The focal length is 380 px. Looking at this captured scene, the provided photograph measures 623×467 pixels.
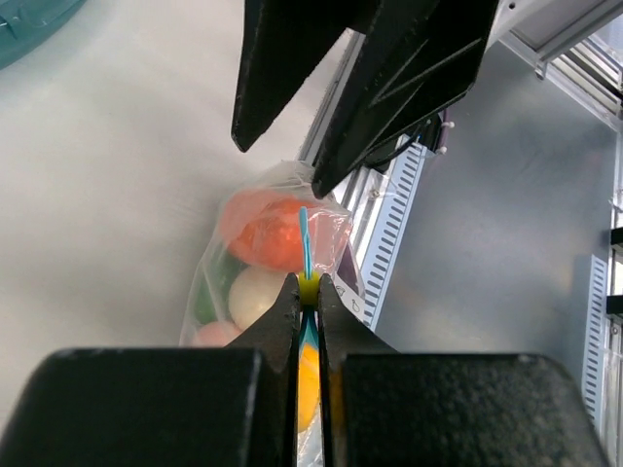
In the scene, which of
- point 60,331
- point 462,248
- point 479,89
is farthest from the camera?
point 479,89

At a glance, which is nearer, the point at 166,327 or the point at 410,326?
the point at 166,327

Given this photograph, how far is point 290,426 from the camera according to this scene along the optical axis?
0.060 metres

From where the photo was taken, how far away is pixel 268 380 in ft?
0.143

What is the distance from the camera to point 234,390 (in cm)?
3.3

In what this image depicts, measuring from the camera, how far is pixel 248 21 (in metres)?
0.142

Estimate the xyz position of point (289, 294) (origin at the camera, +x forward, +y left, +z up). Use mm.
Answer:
(123, 8, -19)

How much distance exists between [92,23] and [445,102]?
0.388 metres

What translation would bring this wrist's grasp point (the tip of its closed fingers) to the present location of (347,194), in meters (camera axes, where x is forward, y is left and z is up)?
(0.296, -0.039, 0.067)

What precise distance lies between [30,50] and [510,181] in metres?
0.592

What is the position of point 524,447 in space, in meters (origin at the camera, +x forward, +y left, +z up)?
(0.030, -0.017, -0.017)

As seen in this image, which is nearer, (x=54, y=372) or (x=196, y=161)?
(x=54, y=372)

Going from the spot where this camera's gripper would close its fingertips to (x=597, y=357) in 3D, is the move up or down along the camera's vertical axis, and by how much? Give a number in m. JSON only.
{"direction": "down", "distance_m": 0.157}

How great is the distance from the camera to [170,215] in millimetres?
362

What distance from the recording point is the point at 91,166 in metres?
0.345

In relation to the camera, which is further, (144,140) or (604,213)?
(604,213)

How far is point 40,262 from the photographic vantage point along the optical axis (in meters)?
0.313

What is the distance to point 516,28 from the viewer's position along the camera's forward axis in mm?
643

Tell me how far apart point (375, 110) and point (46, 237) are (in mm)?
313

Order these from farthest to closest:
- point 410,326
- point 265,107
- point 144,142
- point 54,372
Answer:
point 410,326 → point 144,142 → point 265,107 → point 54,372

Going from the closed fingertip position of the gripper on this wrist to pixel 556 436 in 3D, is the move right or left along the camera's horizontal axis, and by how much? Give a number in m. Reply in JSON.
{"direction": "right", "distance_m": 0.021}

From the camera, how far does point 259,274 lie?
28.4 cm

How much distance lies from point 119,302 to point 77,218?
0.082 meters

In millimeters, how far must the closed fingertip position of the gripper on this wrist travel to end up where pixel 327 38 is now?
111

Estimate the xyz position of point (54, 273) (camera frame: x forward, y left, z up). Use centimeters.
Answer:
(31.5, 21.8, -3.1)

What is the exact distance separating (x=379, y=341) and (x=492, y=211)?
0.504m

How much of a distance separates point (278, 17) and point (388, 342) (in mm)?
354
